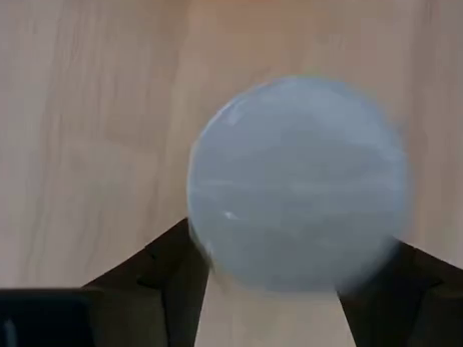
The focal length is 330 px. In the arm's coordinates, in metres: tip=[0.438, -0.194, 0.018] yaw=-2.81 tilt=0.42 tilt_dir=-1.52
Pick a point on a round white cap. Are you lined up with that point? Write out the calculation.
Round white cap: at (297, 182)
Going straight down, the gripper lands at: (265, 226)
Offset right in the image ≈ 0.000 m
Offset up in the image ≈ 0.015 m
Image right, in the arm's axes = (cos(yaw), sin(yaw)) = (cos(-2.81), sin(-2.81)) = (-0.946, -0.326)
Image up, in the arm's axes = (-sin(yaw), cos(yaw)) = (0.326, -0.946)
Move = offset right × image right + offset up × image up = 0.000 × (-0.946, -0.326) + 0.015 × (0.326, -0.946) = (0.005, -0.014) m
Goal = tip + move = (0.438, -0.194) + (0.005, -0.014) = (0.443, -0.208) m
Length of the move = √(0.005² + (-0.014)²) = 0.015 m
Lined up (within 0.02 m)? 0.015 < 0.02, so yes
